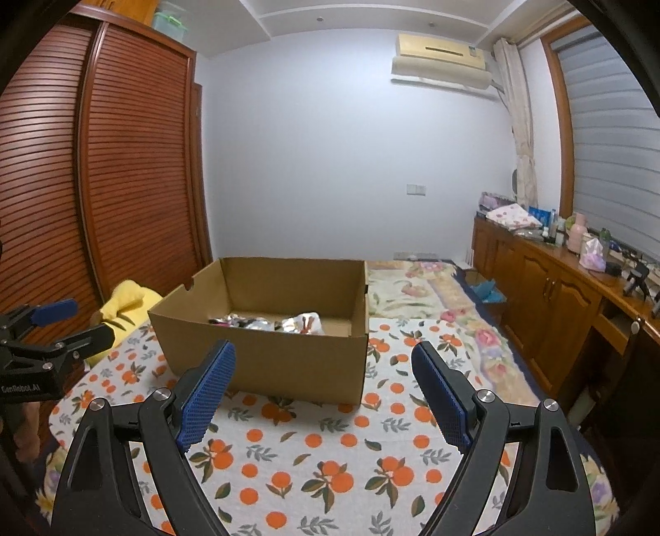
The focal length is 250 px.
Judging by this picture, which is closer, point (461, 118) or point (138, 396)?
point (138, 396)

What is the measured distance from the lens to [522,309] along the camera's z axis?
1252 mm

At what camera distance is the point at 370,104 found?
5.721ft

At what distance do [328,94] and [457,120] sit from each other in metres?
1.132

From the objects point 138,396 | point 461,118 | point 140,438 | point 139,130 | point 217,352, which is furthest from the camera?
point 461,118

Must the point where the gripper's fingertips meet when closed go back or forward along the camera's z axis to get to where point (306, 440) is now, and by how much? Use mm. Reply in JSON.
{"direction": "forward", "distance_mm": 126}

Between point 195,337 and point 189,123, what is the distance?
1329 mm

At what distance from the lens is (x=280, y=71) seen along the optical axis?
1.684 meters

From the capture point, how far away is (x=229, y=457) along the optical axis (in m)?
0.224

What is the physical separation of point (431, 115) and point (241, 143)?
5.491ft

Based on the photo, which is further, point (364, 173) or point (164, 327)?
point (364, 173)

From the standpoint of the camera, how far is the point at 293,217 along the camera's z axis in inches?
86.84

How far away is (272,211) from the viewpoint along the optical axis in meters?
2.200

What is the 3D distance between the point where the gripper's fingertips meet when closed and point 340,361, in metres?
0.156

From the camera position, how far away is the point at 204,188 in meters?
2.172

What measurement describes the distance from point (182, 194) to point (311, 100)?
4.481ft

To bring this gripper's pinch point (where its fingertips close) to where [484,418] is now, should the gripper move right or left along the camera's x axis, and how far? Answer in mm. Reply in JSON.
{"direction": "right", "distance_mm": 51}

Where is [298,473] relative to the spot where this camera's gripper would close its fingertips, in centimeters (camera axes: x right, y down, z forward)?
(-2.8, 18.2, 8.3)

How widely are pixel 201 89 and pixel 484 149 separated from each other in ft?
8.827

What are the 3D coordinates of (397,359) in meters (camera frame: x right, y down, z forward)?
(0.121, 0.141, 0.388)

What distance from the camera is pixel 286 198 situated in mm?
2140

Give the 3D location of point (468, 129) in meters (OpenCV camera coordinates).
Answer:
(1.265, -1.258, 1.690)

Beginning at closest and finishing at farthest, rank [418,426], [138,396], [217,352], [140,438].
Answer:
1. [140,438]
2. [217,352]
3. [418,426]
4. [138,396]

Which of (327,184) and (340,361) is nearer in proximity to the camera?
(340,361)

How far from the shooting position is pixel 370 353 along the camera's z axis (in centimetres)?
40.5

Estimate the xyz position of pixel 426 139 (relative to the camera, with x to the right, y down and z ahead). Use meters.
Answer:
(0.868, -1.127, 1.795)

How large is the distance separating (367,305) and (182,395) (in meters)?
0.268
